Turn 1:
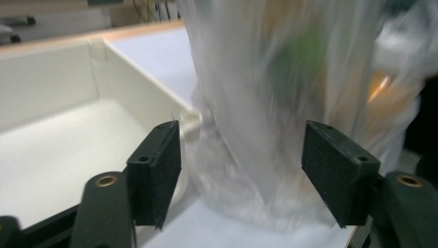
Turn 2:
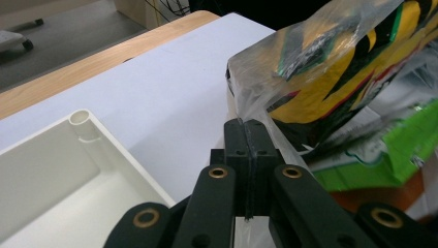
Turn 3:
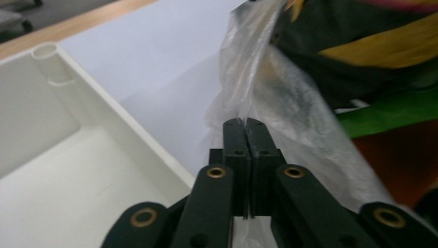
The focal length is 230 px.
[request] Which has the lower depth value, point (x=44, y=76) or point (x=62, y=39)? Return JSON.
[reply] {"answer": "point (x=44, y=76)"}
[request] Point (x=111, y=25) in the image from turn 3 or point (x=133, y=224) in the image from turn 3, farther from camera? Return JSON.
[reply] {"answer": "point (x=111, y=25) in the image from turn 3"}
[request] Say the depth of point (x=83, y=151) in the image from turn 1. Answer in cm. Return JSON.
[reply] {"answer_cm": 24.4}
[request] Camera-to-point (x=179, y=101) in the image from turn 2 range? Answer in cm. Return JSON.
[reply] {"answer_cm": 32.3}
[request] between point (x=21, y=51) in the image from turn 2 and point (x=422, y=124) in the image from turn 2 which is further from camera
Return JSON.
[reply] {"answer": "point (x=21, y=51) in the image from turn 2"}
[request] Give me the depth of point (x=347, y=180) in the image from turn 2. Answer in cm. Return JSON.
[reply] {"answer_cm": 14.4}
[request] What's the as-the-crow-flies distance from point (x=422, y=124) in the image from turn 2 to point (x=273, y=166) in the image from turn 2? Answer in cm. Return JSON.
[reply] {"answer_cm": 11.9}
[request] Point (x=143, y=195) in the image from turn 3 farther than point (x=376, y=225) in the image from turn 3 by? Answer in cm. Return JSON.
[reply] {"answer_cm": 12.1}
